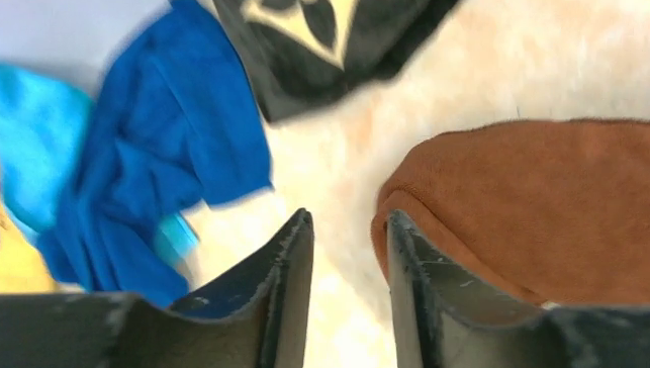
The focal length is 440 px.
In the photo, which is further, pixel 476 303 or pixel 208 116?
pixel 208 116

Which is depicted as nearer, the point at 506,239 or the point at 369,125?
the point at 506,239

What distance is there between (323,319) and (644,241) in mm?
269

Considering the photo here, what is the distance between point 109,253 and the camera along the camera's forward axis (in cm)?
40.9

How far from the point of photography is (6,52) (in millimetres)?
465

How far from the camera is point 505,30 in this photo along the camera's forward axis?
0.41 m

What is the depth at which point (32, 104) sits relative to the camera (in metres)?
0.47

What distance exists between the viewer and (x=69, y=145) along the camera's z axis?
1.564ft

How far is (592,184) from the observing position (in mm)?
314

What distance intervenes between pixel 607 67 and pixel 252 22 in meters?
0.32

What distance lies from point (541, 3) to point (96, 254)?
0.48 metres

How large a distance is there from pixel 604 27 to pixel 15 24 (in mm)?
577

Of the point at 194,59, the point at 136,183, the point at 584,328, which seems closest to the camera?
the point at 584,328

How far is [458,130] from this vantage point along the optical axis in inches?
15.92

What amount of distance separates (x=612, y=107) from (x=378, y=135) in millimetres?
212

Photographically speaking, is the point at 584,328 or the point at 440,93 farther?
the point at 440,93

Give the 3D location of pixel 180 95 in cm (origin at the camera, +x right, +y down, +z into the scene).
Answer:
(-15.0, -9.3, 46.1)

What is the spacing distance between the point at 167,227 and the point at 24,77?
22.1 cm

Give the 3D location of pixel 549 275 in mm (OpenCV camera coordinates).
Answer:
(164, 67, 311)

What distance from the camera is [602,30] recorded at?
38.3cm

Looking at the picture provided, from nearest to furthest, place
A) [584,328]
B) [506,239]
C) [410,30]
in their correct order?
[584,328], [506,239], [410,30]

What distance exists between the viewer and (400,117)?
0.42 meters

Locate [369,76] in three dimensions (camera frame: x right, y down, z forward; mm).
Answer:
(44, -106, 423)
